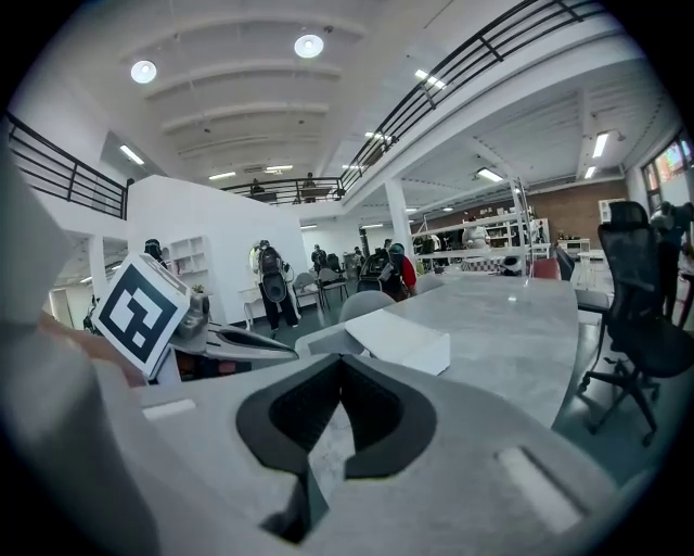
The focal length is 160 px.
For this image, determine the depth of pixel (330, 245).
Around 487 cm.
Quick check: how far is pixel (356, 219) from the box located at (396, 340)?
Roughly 521 cm in a straight line.
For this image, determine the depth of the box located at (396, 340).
About 33 cm.
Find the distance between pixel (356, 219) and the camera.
Around 516 cm.
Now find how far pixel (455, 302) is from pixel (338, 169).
Best guess: 557 cm.
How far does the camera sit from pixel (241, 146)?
Looks like 395 cm.
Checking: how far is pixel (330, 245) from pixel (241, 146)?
My estimate is 450 cm.
